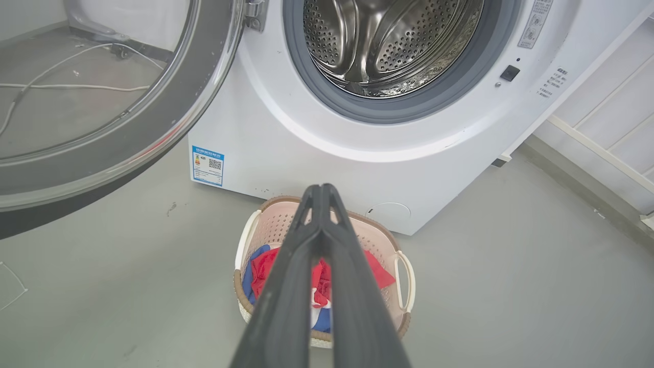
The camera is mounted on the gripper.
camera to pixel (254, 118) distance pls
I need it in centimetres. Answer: 47.2 centimetres.
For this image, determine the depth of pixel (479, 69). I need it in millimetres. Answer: 403 millimetres.
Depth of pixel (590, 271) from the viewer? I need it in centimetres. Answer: 91.0 centimetres.
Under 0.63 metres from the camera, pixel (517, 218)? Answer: No.
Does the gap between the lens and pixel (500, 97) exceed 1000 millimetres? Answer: No.
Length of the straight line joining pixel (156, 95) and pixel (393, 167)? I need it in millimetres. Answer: 430 millimetres.
